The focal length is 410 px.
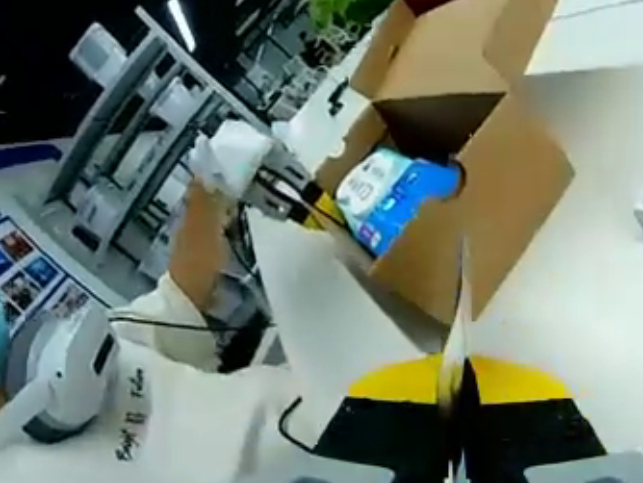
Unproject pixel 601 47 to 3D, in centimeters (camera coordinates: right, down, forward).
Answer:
(27.8, -19.6, 30.3)

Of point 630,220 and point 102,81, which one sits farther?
point 102,81

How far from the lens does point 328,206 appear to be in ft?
1.60

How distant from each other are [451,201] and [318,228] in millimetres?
271

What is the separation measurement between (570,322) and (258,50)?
5.66m

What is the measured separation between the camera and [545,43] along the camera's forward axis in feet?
1.32

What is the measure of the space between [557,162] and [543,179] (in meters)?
0.02

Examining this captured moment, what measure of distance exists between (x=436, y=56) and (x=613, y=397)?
344mm

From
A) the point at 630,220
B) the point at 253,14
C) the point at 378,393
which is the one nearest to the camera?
the point at 378,393

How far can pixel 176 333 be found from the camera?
59.2 cm

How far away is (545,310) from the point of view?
0.22m

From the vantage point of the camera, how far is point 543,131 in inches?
9.40

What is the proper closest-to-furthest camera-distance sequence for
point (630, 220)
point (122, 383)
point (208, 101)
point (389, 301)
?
point (630, 220), point (389, 301), point (122, 383), point (208, 101)

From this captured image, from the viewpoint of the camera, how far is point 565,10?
0.41 meters

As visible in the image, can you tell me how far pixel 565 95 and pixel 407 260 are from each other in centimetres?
24.5

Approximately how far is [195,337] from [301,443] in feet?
1.01

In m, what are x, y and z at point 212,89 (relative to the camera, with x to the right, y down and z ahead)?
(-0.726, -0.900, 2.358)

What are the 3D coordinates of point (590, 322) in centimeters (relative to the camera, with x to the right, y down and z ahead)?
(14.7, 5.2, 19.1)

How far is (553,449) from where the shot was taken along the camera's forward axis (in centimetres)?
6.3

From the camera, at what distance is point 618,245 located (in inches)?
7.75

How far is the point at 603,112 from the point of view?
26.1 cm

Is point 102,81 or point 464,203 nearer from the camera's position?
point 464,203

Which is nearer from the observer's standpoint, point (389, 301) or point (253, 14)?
point (389, 301)
